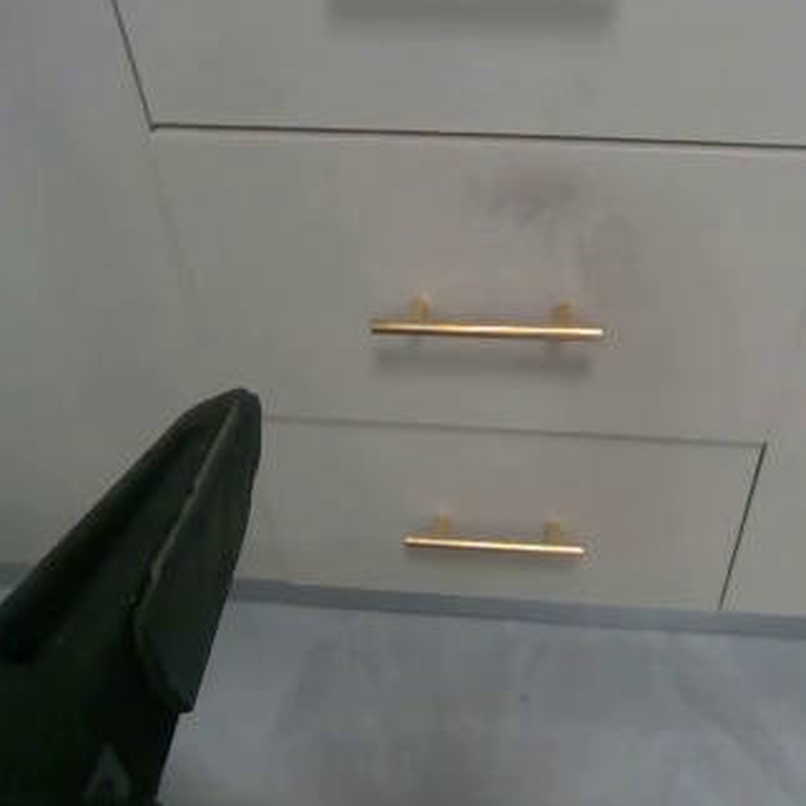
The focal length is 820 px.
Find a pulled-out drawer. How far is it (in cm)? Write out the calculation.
Pixel: (639, 500)
Endpoints: (270, 502), (739, 528)
Size in the image = √((739 - 270)² + (528 - 502)²) = 470 px
Real size ≈ 37.7 cm
Depth = focal length × real size / size in the image = 820 × 37.7 / 470 = 65.8 cm
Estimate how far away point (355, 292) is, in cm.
51.7
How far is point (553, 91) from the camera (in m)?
0.42
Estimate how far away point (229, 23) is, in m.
0.41
